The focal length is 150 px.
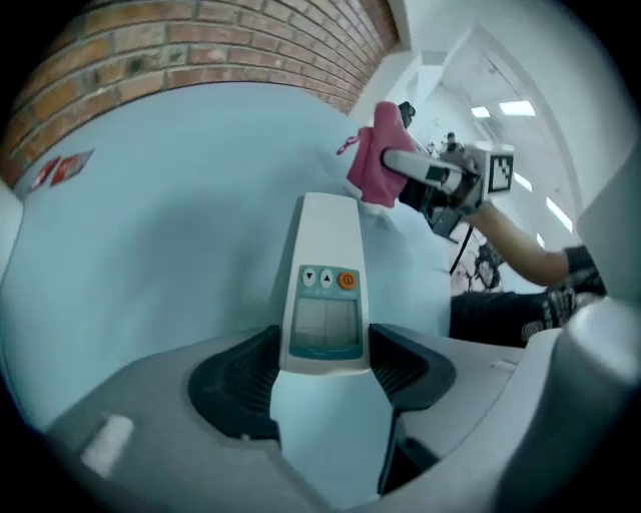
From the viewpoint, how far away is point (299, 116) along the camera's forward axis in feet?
0.919

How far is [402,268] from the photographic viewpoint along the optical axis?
201 millimetres

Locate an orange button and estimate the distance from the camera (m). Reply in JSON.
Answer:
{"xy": [348, 282], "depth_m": 0.100}

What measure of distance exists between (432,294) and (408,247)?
8.9cm

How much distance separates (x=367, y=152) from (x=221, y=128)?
0.683 feet

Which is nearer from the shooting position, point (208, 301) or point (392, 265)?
point (208, 301)

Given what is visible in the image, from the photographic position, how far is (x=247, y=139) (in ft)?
0.554

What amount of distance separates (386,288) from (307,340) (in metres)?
0.121

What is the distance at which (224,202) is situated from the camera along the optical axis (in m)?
0.119

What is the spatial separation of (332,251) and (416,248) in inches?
8.10

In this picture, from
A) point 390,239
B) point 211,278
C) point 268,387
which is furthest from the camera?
point 390,239

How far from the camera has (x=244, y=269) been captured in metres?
0.106

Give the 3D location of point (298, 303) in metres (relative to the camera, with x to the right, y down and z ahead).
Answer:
(-0.016, 0.032, 0.093)

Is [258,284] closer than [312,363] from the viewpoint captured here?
No

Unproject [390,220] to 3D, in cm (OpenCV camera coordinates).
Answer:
(11.1, -5.3, 23.7)

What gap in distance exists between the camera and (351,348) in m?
0.080

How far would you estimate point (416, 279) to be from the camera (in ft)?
0.683

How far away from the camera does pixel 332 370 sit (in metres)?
0.073

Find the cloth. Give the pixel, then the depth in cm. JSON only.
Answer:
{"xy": [373, 165], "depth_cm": 16.8}
